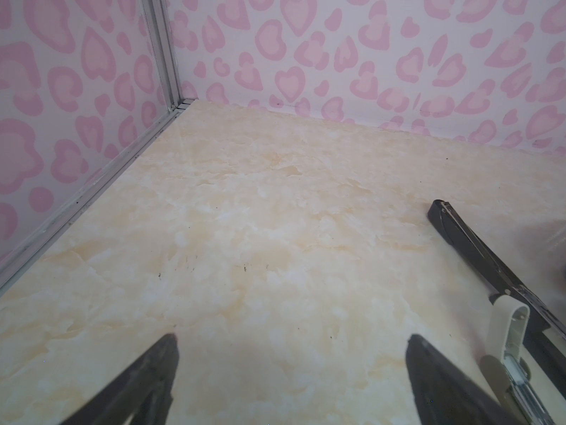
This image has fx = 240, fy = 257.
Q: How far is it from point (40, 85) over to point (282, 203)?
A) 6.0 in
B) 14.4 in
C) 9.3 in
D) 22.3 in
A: B) 14.4 in
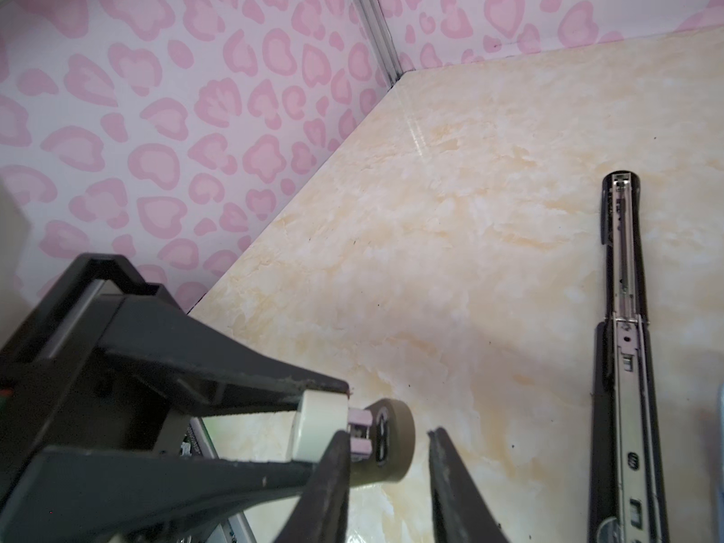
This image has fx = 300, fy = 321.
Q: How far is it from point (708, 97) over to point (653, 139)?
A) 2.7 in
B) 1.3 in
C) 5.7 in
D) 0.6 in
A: A) 2.7 in
